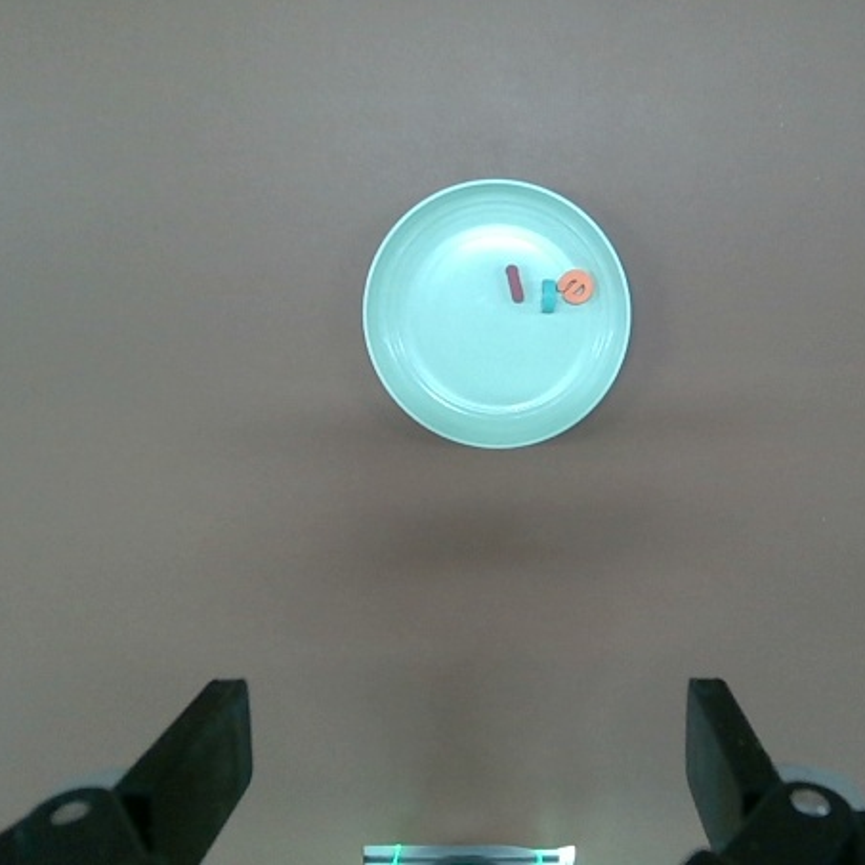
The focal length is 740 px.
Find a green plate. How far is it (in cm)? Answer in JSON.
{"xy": [455, 342], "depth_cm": 56.7}
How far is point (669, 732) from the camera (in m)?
0.647
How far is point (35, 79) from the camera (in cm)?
53.1
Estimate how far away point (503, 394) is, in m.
0.575
